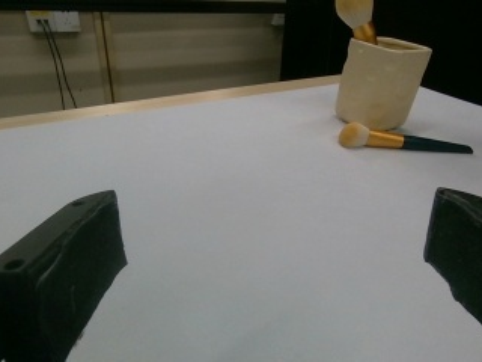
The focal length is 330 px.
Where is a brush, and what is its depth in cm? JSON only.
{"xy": [357, 136], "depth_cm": 38.9}
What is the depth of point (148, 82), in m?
1.540
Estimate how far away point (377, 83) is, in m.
0.400
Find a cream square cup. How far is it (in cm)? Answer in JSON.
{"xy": [383, 68], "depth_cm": 38.9}
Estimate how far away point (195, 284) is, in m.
0.211
